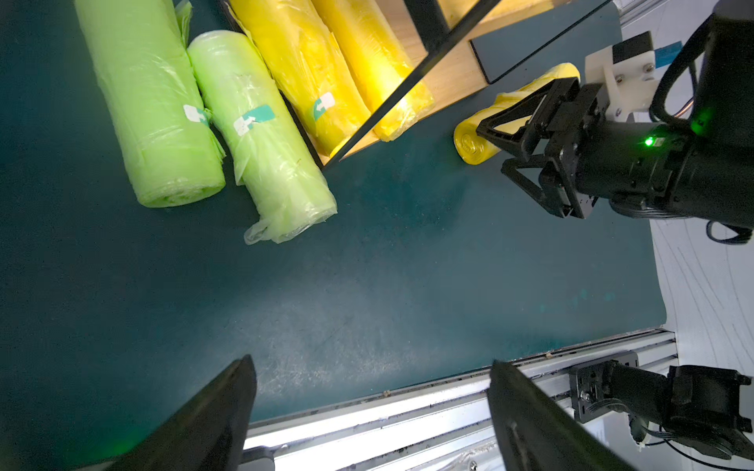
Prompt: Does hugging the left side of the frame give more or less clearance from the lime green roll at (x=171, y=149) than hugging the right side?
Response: Less

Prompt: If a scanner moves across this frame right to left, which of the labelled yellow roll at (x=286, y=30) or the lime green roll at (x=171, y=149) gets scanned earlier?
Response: The labelled yellow roll

